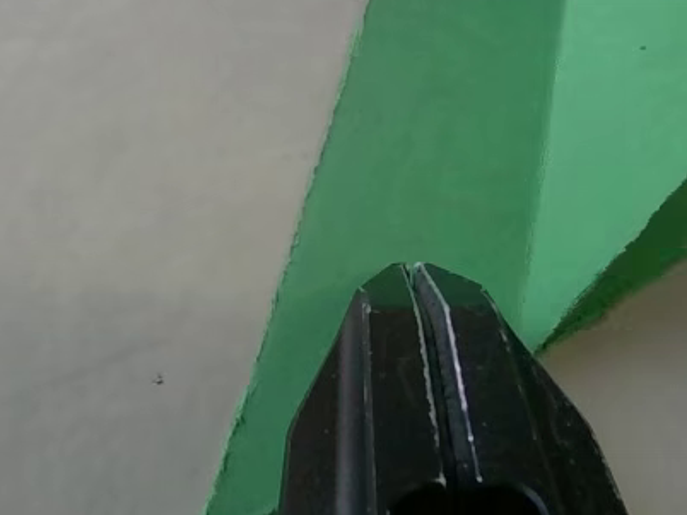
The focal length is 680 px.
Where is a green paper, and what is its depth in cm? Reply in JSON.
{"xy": [539, 136], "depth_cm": 11.9}
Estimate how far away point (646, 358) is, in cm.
10.1
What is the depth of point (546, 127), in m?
0.12
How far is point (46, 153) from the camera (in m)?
0.10
